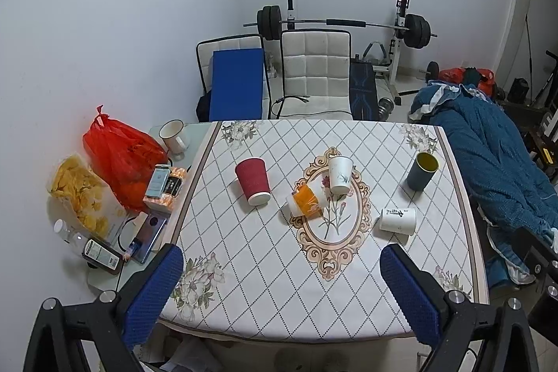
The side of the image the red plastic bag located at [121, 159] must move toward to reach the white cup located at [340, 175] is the right.
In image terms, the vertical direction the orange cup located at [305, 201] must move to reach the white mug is up.
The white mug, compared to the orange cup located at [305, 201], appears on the left side in the image.
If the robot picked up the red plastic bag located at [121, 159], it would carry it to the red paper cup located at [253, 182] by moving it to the right in the frame.
